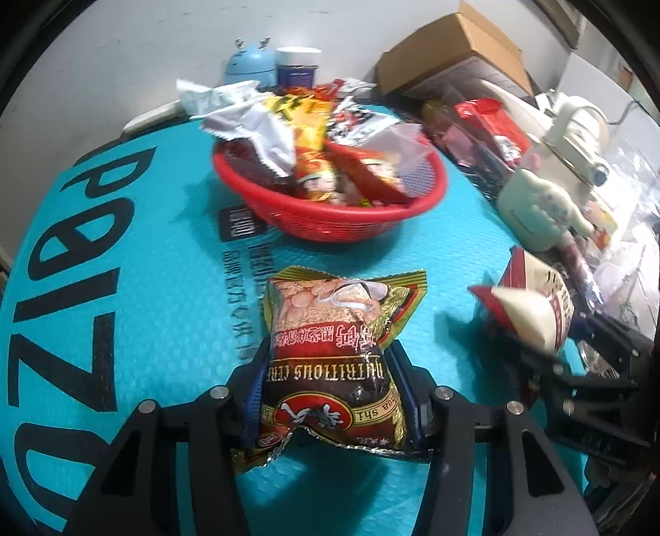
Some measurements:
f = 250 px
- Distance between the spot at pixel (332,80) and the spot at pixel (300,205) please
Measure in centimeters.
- 43.9 centimeters
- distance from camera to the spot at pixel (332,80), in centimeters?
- 38.5 centimeters
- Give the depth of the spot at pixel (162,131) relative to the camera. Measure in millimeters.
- 267 millimeters
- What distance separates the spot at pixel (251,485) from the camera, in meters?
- 0.095 meters
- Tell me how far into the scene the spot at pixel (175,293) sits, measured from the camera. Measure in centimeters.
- 14.8 centimeters
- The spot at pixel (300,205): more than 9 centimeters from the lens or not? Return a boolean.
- true
